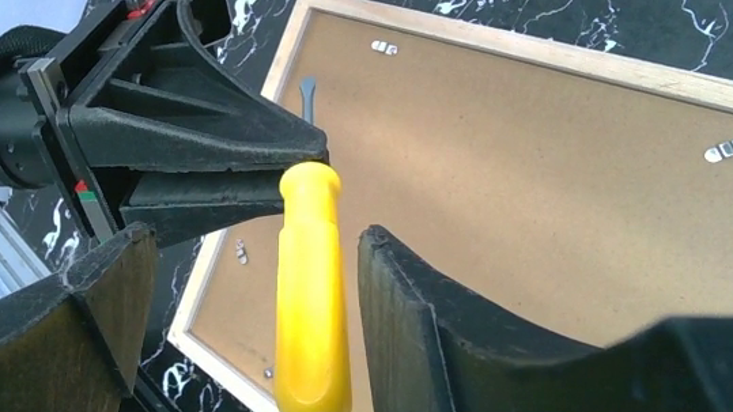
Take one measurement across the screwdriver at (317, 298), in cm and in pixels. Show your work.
Physical span: about 1.7 cm
Opposite edges: (277, 301), (344, 297)
Span in the image = sqrt((344 - 277)^2 + (301 - 297)^2) = 67 px
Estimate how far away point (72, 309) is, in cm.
9.2
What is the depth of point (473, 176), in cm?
40.3
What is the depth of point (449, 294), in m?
0.096
